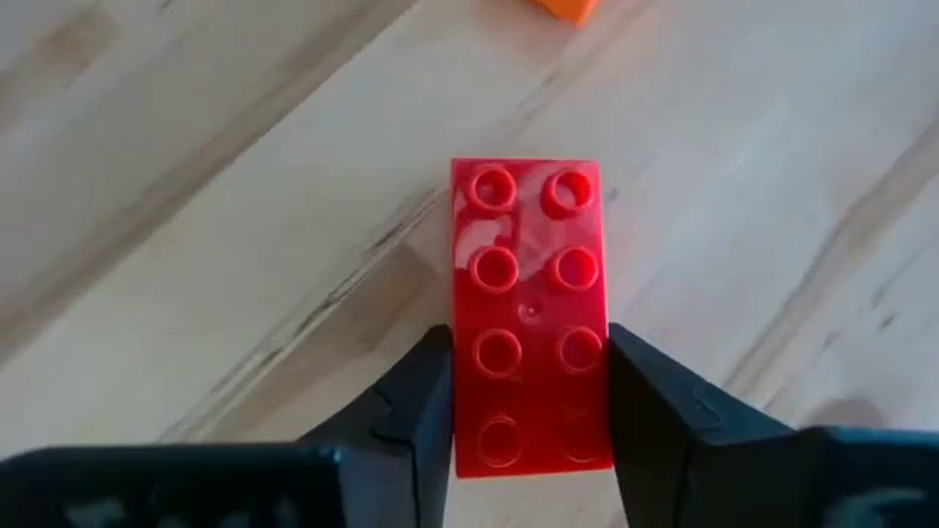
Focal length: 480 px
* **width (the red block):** 29 millimeters
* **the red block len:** 59 millimeters
